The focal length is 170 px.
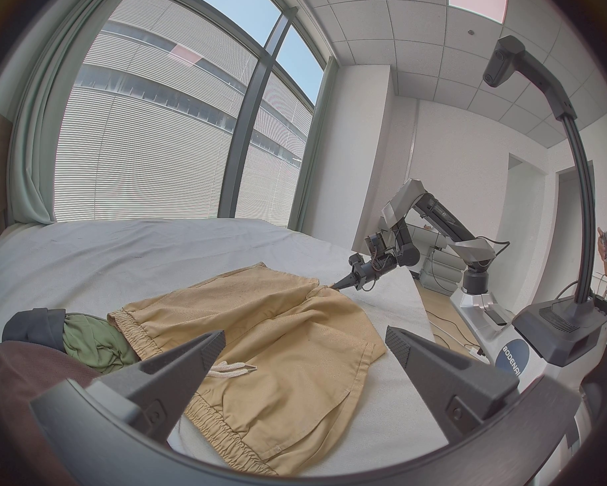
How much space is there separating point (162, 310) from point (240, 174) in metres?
1.419

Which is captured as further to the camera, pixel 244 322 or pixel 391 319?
pixel 391 319

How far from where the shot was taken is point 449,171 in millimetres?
2071

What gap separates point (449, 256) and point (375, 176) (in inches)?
59.41

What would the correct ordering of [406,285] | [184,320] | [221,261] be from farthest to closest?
[406,285]
[221,261]
[184,320]

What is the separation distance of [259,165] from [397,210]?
1550 mm

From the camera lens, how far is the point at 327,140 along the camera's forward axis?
6.920 ft

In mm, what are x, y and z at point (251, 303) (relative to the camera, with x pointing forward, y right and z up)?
(303, -96, -112)

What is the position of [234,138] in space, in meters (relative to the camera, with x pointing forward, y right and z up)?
(1.323, -0.608, 0.925)

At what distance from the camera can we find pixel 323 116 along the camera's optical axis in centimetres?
204.6

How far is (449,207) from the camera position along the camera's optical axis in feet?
7.031

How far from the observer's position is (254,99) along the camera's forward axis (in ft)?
3.987

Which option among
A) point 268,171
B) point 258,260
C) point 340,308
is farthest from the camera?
point 268,171

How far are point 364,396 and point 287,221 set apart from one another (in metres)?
2.240

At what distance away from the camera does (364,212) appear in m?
2.143

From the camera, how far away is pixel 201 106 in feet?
3.194

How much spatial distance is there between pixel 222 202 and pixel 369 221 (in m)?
2.121

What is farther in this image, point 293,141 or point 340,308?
point 293,141

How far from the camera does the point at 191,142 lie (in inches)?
40.33

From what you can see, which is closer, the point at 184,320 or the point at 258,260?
the point at 184,320

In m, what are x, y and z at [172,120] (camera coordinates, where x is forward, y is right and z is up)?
(0.839, -0.891, 0.844)

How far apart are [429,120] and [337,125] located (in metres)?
1.682

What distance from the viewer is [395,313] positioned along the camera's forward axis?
1.578ft
